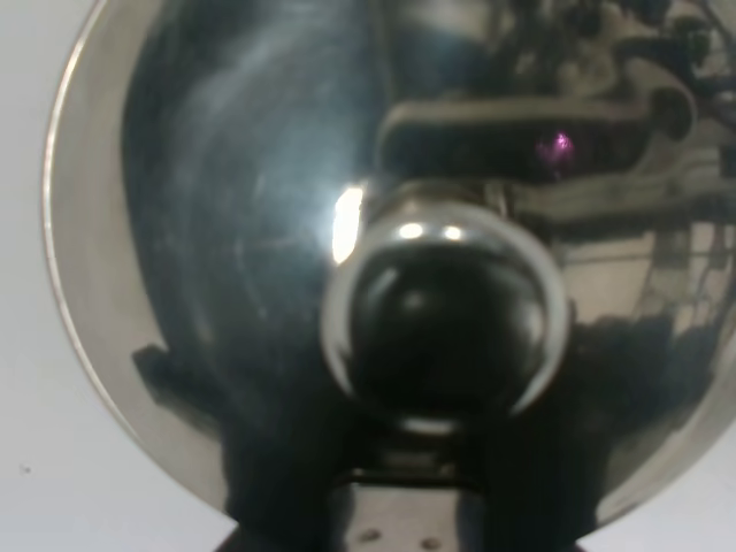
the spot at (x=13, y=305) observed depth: 27.8 centimetres
